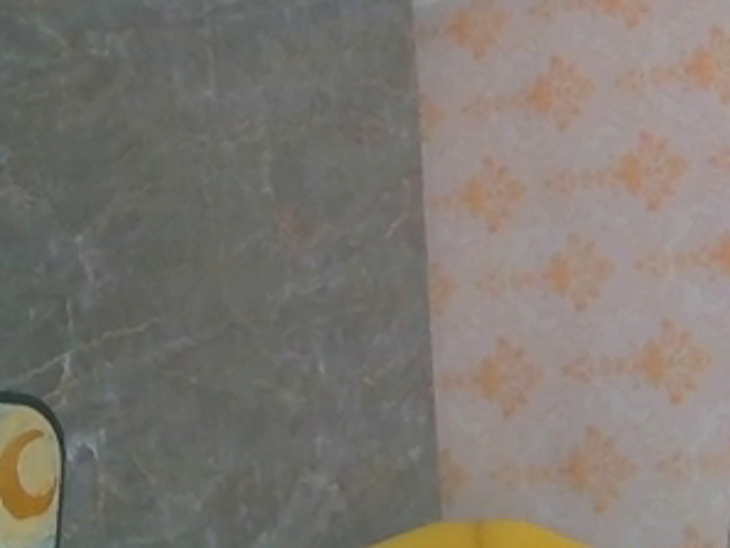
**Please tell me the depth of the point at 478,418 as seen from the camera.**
28.5 inches

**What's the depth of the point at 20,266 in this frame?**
13.4 inches

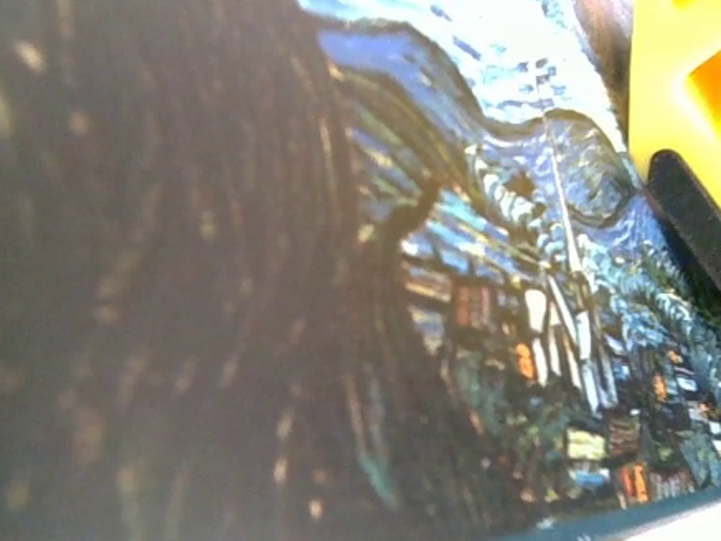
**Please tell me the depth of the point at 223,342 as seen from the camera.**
1.3 inches

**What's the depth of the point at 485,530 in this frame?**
1.7 inches

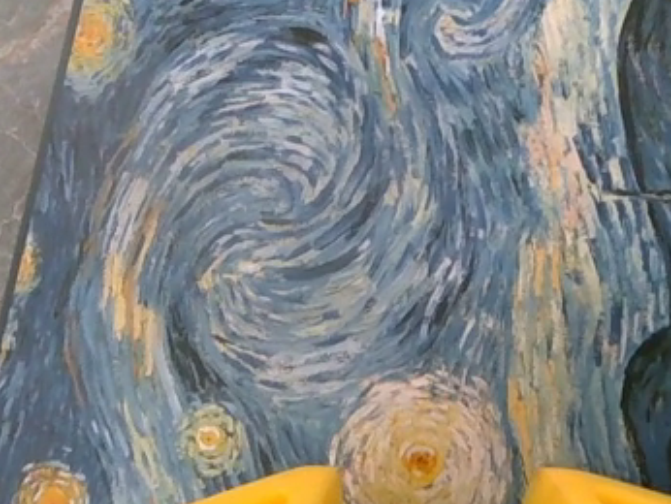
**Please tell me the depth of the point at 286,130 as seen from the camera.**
4.1 inches

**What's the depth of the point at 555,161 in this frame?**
3.5 inches

